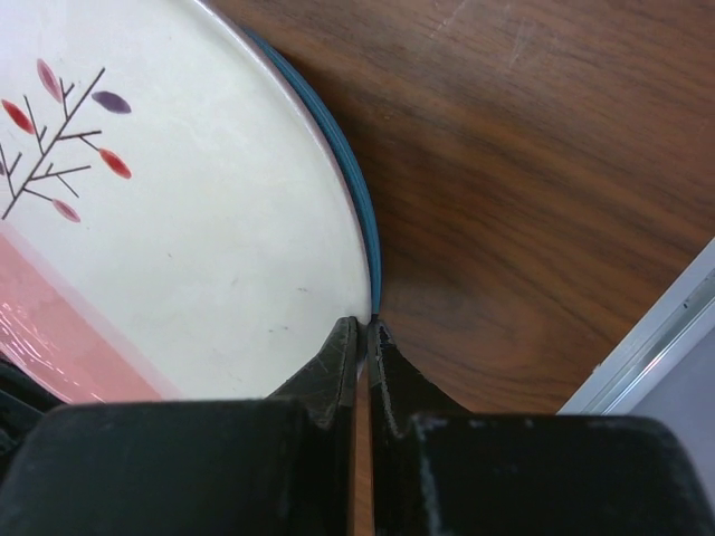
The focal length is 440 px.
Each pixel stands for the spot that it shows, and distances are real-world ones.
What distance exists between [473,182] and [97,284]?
0.165m

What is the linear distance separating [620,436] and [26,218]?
22.3cm

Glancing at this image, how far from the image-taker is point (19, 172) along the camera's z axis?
0.171 meters

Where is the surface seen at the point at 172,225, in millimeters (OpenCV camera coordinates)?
(-71, -18, 161)

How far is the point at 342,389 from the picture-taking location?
86mm

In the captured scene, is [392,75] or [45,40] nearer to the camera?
[45,40]

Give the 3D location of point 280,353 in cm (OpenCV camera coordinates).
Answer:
(-3.3, 3.1, 17.1)

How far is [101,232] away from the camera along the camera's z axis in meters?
0.173

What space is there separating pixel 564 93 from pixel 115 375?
23.2 cm

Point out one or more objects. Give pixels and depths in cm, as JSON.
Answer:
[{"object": "pink floral plate", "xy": [167, 225], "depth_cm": 16.2}]

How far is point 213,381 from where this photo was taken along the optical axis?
191mm

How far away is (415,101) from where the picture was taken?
0.576 feet

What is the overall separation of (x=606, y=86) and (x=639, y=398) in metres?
0.146

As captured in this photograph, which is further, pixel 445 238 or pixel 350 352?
pixel 445 238

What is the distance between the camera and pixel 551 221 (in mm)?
182

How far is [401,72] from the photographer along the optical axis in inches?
6.78

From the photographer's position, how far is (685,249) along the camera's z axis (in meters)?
0.175

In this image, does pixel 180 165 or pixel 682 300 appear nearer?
pixel 180 165
